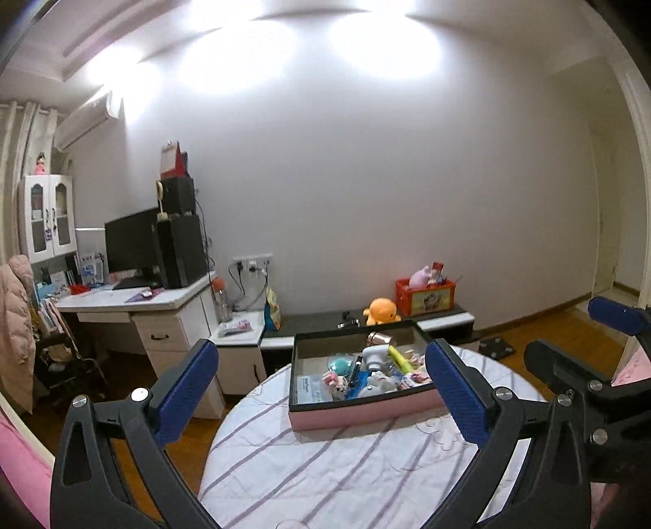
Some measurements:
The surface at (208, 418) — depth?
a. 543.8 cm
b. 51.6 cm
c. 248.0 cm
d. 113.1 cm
d. 113.1 cm
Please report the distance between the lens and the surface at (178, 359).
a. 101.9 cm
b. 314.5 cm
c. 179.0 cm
a. 101.9 cm
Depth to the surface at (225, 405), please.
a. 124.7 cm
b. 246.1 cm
a. 124.7 cm
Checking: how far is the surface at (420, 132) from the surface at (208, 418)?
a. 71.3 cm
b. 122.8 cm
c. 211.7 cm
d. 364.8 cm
c. 211.7 cm
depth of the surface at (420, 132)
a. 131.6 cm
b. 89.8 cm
a. 131.6 cm
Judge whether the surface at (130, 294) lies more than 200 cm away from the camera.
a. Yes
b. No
b. No
